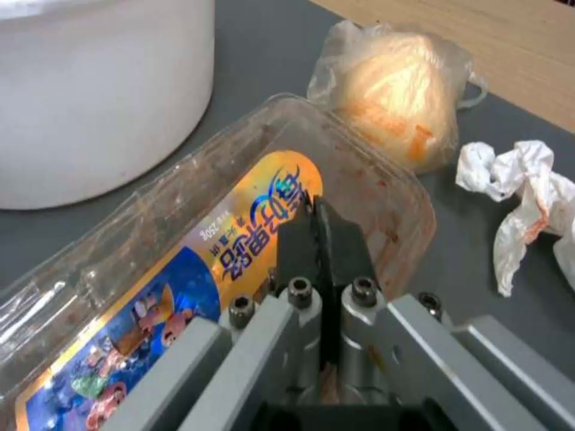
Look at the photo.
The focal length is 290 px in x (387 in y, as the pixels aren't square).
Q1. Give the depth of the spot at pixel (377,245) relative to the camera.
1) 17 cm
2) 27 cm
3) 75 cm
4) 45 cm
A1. 1)

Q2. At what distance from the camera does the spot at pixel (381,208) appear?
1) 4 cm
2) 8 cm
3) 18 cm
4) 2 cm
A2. 3)

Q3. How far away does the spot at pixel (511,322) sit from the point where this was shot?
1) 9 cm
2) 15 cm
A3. 2)

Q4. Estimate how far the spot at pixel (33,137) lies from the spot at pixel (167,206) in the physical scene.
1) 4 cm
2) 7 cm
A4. 2)

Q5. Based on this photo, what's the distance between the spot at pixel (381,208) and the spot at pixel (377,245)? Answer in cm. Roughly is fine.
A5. 2 cm

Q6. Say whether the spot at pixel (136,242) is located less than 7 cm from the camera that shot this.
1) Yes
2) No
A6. 2)

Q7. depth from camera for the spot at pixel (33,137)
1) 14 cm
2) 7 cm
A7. 1)

